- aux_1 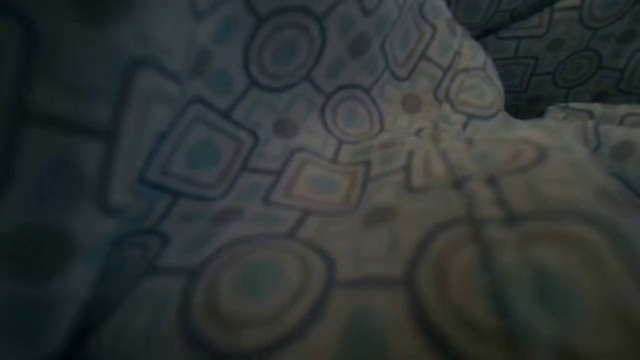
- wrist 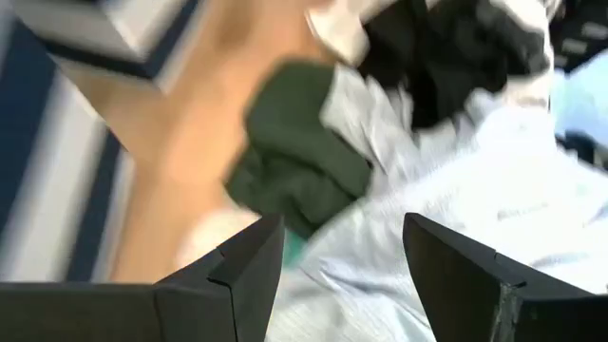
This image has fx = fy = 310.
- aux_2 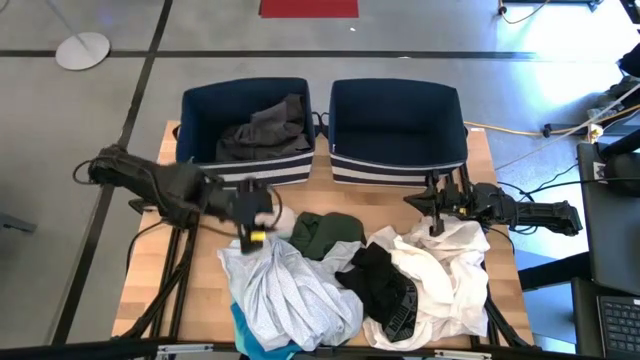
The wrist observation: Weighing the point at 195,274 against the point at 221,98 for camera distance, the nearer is the point at 195,274.
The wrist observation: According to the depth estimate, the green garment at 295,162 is 13 inches from the camera.
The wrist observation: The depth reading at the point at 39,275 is 9 inches.
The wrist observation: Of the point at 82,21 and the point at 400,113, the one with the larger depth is the point at 400,113.
